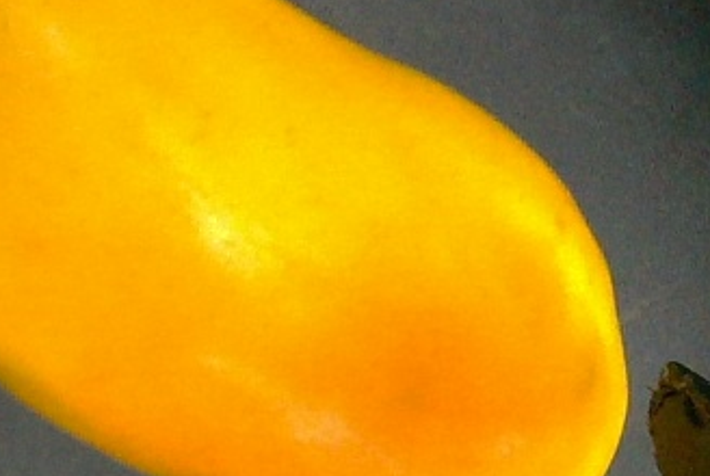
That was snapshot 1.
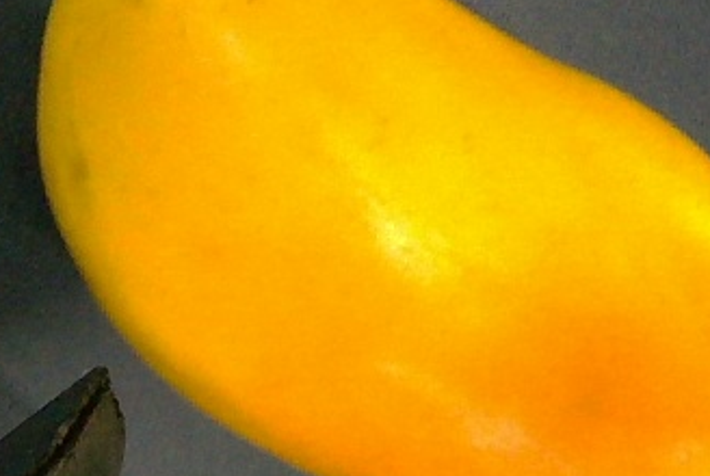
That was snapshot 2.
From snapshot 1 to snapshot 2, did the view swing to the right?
No
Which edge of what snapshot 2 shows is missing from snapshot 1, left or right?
Left
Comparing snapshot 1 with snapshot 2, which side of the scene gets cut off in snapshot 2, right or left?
Right
